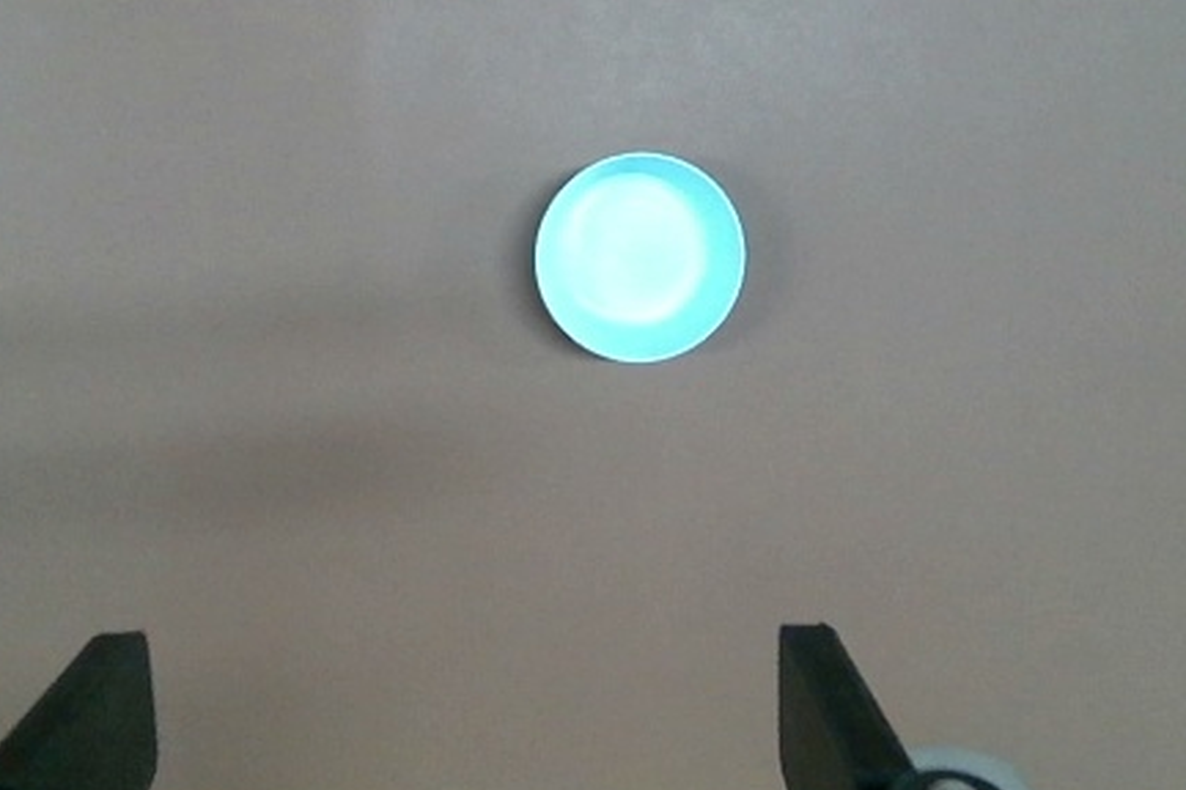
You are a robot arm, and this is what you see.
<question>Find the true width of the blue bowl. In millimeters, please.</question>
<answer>123</answer>
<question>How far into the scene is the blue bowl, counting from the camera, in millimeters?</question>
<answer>644</answer>
